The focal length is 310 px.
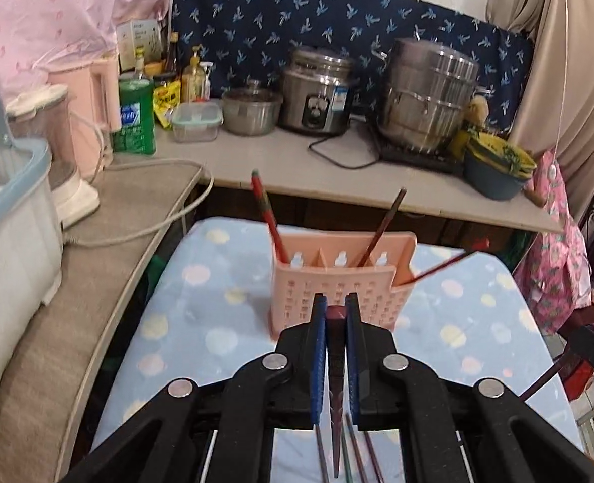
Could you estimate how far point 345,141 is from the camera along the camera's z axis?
0.935 m

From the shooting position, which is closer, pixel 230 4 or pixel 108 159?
pixel 108 159

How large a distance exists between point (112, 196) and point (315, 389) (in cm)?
58.9

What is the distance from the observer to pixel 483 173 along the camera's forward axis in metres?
0.759

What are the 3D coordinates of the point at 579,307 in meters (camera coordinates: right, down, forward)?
(1.086, 0.289, 0.813)

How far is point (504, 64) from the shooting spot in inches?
33.13

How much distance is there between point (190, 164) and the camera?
646 mm

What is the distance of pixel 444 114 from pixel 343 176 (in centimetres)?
34.9

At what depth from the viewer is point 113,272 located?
38.6 cm

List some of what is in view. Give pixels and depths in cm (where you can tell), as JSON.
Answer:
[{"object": "pink kettle", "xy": [84, 116], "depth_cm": 47.6}, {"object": "pink perforated utensil basket", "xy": [340, 295]}, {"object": "rice cooker", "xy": [317, 96], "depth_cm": 82.4}, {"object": "steel steamer pot", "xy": [428, 96], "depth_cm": 71.5}, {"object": "dark red chopstick", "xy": [336, 398]}, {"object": "grey counter", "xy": [285, 162], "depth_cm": 76.2}]

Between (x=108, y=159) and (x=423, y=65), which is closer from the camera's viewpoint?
(x=108, y=159)

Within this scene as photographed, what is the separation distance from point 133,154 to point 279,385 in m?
0.739

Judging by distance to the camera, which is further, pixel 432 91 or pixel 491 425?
pixel 432 91

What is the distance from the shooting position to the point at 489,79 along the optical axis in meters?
0.909

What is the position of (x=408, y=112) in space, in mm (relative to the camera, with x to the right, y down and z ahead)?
(304, -356, 762)

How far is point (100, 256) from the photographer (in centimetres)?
40.4

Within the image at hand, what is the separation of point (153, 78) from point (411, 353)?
3.295 ft

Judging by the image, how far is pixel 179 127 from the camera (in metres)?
0.748
